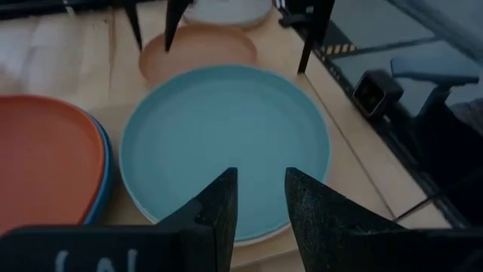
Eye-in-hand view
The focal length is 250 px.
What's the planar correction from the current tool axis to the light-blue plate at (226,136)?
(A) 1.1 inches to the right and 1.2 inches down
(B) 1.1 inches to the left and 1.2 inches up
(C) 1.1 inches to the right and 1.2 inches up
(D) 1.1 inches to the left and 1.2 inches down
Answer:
D
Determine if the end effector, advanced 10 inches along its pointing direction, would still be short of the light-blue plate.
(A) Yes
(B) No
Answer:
B
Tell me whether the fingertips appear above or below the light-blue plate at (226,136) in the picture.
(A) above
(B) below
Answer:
B
